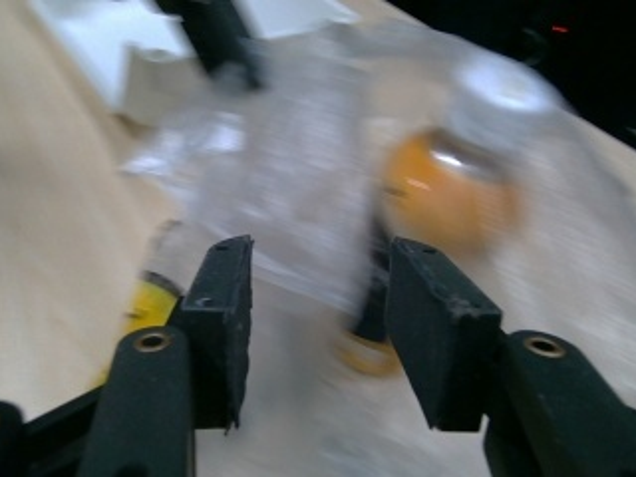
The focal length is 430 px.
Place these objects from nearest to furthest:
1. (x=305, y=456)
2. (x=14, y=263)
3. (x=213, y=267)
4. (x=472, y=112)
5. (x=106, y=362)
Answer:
(x=213, y=267)
(x=472, y=112)
(x=305, y=456)
(x=106, y=362)
(x=14, y=263)

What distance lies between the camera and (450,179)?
0.157 meters

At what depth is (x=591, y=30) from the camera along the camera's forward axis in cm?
138.8

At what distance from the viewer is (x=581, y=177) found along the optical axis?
41.3 centimetres

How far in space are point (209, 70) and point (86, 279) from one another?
6.20 inches

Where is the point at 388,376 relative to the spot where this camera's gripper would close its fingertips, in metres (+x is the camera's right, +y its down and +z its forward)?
(0.038, 0.063, 0.116)

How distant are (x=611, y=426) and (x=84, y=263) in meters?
0.272

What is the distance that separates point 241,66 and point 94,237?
0.171 m

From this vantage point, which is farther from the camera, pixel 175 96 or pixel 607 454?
pixel 175 96

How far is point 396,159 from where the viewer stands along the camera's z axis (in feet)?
0.557

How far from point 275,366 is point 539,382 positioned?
18.1 centimetres

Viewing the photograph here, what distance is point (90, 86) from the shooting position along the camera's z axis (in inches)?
14.66

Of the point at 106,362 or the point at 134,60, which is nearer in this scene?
the point at 106,362

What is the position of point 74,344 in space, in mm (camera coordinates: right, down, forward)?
(-134, 59, 225)

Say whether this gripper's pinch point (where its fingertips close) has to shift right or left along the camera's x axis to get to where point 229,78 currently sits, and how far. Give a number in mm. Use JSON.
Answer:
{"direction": "left", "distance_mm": 33}

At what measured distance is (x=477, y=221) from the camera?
0.159m

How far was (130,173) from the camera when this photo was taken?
31.0 centimetres

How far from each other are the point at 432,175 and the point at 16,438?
0.142 m

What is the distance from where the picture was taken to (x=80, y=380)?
0.701 ft

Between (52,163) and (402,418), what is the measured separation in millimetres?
295

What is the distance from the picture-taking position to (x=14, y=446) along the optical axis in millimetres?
51

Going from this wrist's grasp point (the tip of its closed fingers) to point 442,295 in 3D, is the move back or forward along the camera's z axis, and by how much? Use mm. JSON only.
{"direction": "back", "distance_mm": 34}

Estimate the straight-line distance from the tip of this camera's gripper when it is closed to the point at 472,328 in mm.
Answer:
48

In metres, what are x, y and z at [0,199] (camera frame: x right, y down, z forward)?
(-0.219, -0.027, 0.277)

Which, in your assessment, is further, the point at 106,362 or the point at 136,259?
the point at 136,259

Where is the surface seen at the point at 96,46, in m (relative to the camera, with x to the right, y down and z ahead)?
(-0.223, -0.194, 0.414)

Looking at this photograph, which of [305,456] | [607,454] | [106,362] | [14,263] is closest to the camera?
[607,454]
